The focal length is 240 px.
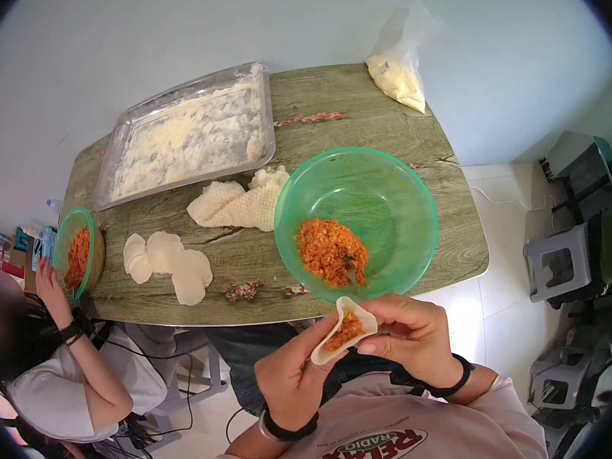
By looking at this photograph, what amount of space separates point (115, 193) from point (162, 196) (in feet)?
0.583

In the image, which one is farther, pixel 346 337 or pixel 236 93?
pixel 236 93

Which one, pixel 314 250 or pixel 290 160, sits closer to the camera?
pixel 314 250

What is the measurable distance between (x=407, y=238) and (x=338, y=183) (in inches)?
6.08

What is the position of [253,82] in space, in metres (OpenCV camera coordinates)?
(-0.136, -0.382, 0.513)

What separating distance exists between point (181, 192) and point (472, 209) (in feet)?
1.990

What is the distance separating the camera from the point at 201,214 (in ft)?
1.312

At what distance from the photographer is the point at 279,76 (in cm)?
51.7

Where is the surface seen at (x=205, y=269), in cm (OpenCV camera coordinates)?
(-17.8, 7.3, 38.7)

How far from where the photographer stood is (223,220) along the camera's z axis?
0.392 m

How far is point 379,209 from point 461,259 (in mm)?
184

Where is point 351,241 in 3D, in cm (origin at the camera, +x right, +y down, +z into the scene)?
(6.9, 1.9, 35.3)

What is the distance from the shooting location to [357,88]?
1.610 feet

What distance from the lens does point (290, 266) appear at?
312 millimetres

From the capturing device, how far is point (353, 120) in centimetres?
45.8

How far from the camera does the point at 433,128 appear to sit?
0.444m

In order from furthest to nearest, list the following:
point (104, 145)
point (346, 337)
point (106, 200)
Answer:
point (104, 145) > point (106, 200) > point (346, 337)

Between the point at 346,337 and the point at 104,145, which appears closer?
the point at 346,337

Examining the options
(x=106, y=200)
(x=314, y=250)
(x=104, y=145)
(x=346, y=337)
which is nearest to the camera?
(x=346, y=337)

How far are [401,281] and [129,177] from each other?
64.3 cm

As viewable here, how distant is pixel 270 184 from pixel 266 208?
38 mm

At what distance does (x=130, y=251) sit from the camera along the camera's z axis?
0.395m

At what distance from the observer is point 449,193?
39.7 centimetres
